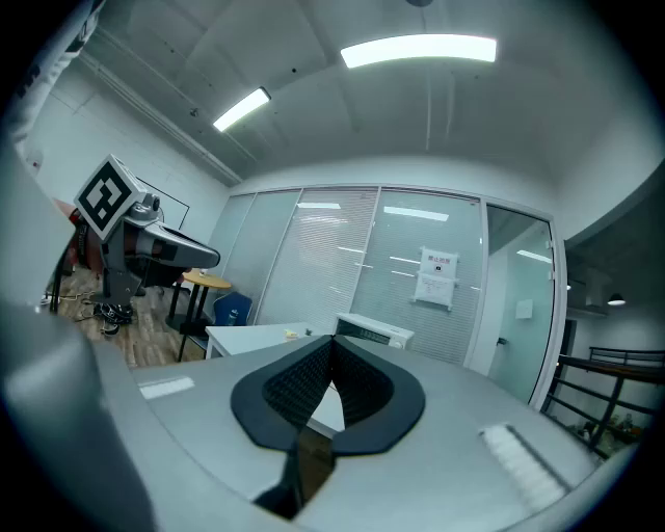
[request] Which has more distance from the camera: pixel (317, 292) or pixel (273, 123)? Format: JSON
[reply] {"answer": "pixel (273, 123)"}
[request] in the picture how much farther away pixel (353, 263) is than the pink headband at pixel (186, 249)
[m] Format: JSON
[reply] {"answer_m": null}
